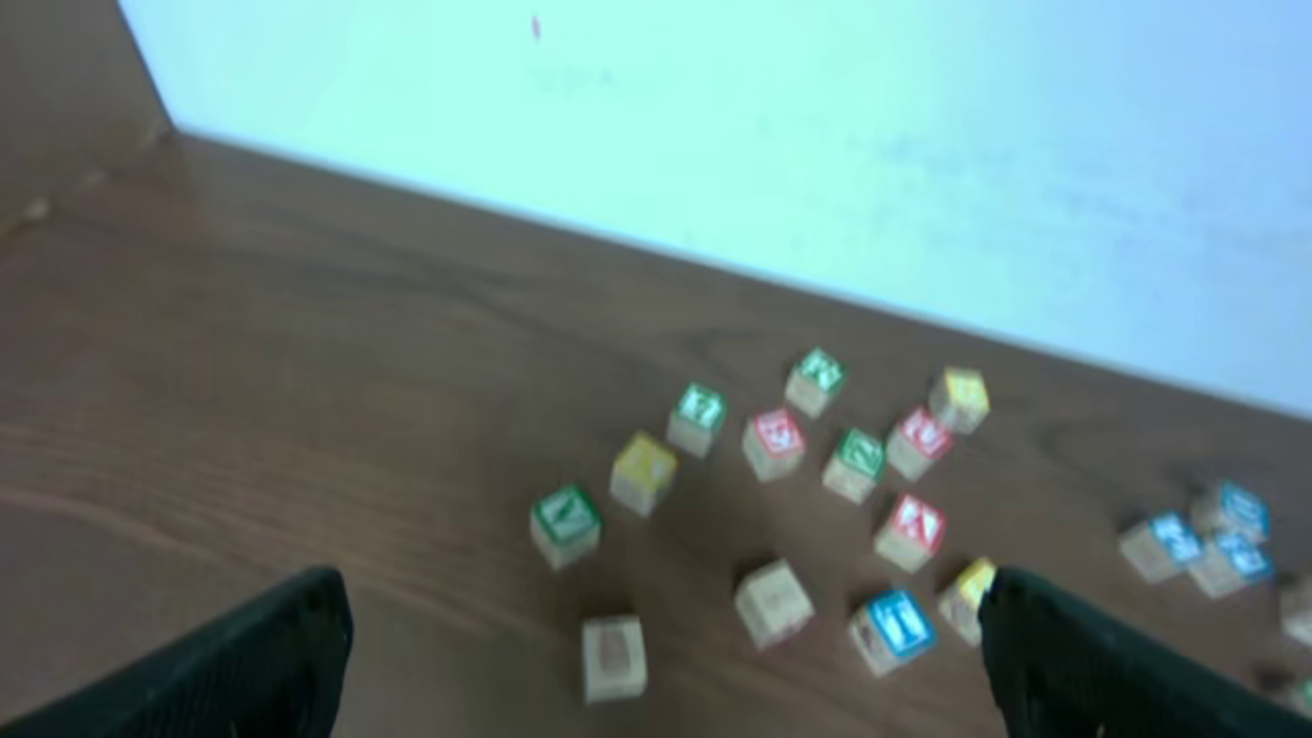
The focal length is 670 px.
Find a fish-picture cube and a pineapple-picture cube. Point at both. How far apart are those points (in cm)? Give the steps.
Fish-picture cube: pixel (1159, 544), depth ~ 43.5 cm
Pineapple-picture cube: pixel (700, 411), depth ~ 44.9 cm
Offset across the image ~ 31.5 cm
Depth offset = 44.9 - 43.5 = 1.4 cm
Distance = sqrt(offset across the image**2 + depth offset**2) = sqrt(31.5**2 + 1.4**2) = 31.5 cm
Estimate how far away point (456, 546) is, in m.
0.40
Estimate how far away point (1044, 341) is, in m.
0.58
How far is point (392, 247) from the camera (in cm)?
55.2
